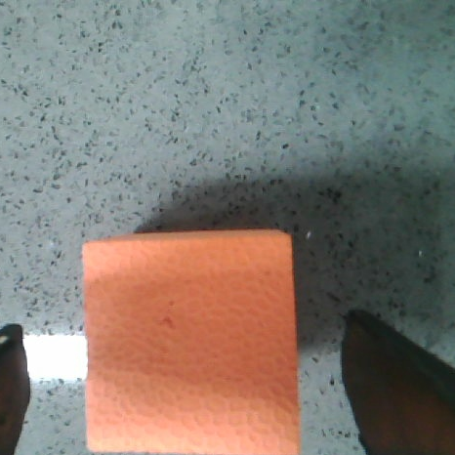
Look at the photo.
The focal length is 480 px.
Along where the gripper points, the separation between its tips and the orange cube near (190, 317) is 1.4 centimeters.
